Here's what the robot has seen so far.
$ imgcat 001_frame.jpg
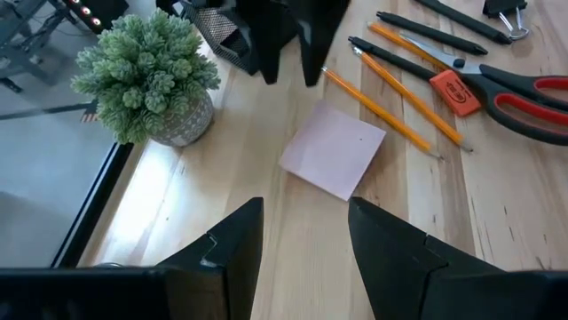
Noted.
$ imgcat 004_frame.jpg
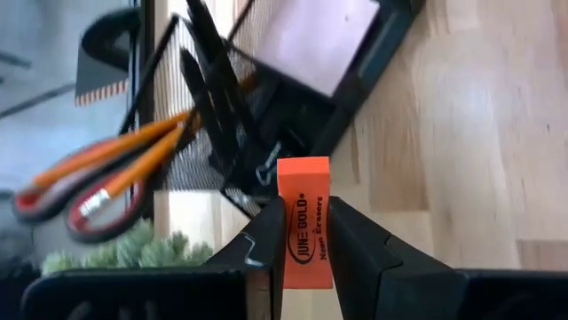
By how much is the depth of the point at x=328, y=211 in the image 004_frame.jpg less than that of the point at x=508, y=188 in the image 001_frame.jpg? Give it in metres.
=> 0.128 m
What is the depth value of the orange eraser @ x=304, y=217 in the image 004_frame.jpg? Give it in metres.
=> 0.099 m
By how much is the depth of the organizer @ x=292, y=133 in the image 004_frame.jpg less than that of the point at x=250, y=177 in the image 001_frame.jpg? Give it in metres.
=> 0.095 m
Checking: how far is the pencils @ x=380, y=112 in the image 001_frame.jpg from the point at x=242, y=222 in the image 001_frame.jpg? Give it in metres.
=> 0.249 m
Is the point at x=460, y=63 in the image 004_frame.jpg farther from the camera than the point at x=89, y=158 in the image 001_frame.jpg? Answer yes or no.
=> no
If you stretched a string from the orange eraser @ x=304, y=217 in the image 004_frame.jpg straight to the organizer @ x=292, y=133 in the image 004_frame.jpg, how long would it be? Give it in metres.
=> 0.128 m
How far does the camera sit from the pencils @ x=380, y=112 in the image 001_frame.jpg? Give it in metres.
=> 0.295 m
